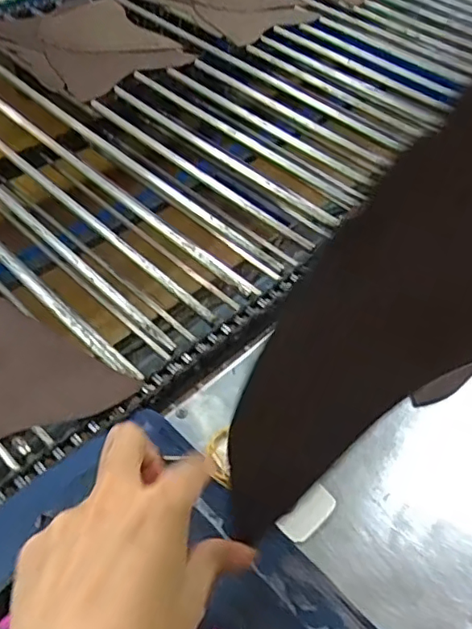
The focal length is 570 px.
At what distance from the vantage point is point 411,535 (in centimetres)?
45.7

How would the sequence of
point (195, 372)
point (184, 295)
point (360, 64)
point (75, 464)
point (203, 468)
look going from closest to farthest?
point (203, 468), point (75, 464), point (195, 372), point (184, 295), point (360, 64)

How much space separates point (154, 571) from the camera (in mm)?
219

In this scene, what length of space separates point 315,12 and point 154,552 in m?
1.198

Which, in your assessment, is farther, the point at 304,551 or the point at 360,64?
the point at 360,64

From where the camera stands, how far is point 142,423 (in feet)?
1.650

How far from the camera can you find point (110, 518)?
0.228 meters

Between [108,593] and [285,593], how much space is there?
244mm

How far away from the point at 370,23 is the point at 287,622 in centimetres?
114.1

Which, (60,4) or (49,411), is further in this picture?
(60,4)

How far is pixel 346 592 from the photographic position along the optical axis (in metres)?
0.420

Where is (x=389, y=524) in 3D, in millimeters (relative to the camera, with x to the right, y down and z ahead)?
(123, 169, 458)

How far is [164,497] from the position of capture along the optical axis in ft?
0.780

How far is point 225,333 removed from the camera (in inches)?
23.54

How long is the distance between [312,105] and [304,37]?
22.5 centimetres

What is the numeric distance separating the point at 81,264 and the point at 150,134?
28.3 centimetres

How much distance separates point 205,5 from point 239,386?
0.917m

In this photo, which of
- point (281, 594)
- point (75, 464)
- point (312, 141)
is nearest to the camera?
point (281, 594)

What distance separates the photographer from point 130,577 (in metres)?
0.213

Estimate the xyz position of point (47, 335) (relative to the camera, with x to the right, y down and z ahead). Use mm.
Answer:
(-189, 21, 563)

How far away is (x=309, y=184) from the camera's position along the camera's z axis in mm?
788

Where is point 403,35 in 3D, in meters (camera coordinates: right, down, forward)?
(0.341, -0.567, 1.160)

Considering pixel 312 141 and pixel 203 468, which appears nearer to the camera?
pixel 203 468
